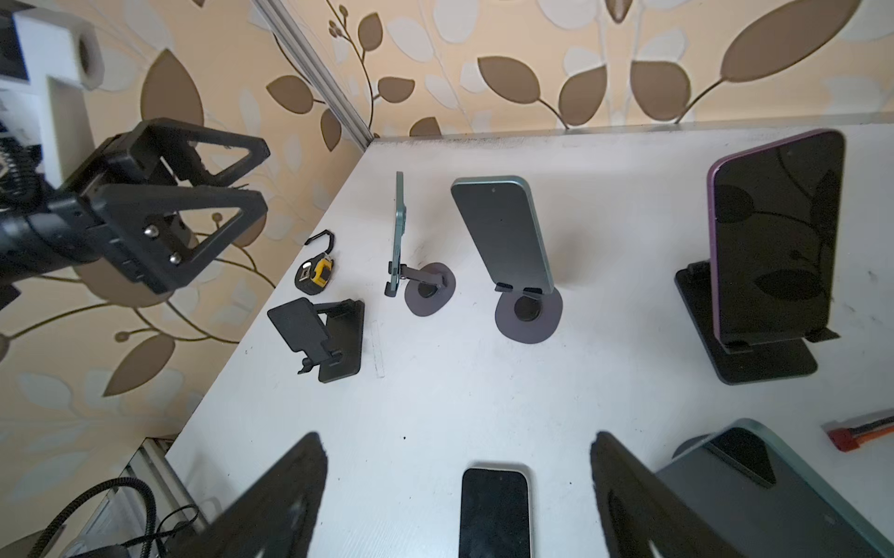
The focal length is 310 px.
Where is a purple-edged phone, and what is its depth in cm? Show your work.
Location: (774, 231)
Endpoints: (775, 142), (782, 340)
Apparent size = sqrt((782 - 775)^2 + (340 - 142)^2) = 198 px
Actual size ≈ 14.6 cm
Depth = focal length * actual size / apparent size = 310 * 14.6 / 198 = 22.9 cm
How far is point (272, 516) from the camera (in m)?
0.070
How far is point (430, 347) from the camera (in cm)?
42.9
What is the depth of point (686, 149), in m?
0.421
